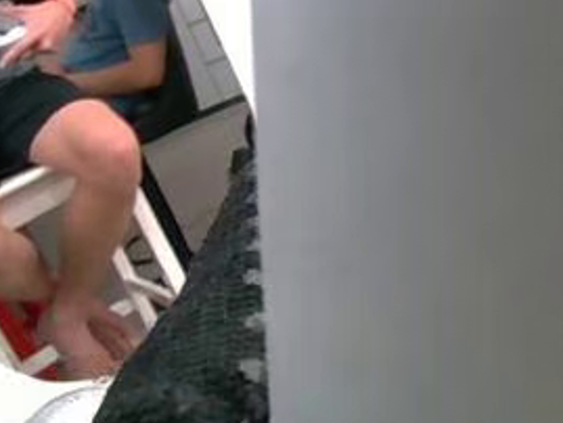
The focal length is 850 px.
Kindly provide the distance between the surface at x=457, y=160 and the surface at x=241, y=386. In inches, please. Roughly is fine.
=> 1
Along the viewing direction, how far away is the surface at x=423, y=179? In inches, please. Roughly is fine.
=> 2
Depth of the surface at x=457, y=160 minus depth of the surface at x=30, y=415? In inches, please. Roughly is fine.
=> -8
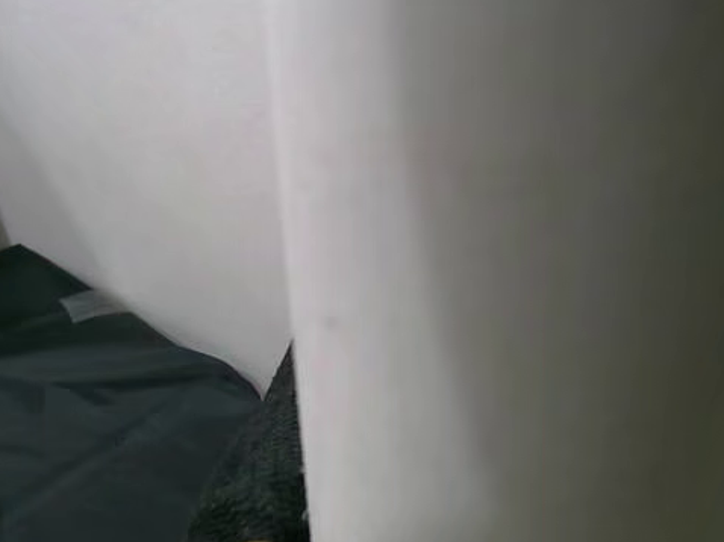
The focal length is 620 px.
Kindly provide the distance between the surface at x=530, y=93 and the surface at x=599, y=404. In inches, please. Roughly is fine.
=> 1
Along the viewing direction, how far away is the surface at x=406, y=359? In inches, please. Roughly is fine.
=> 2
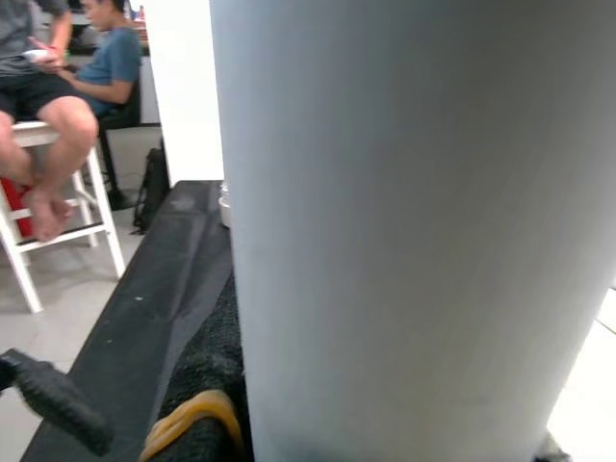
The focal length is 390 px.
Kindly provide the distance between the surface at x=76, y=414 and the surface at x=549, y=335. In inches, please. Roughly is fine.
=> 8
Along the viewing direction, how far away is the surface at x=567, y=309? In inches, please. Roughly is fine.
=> 2
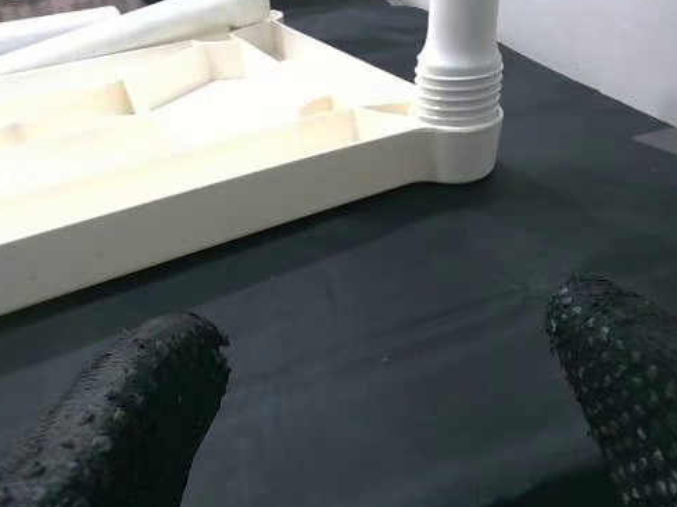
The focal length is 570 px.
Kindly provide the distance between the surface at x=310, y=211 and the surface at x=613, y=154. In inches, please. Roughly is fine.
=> 8
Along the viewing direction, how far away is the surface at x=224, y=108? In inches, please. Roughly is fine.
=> 16
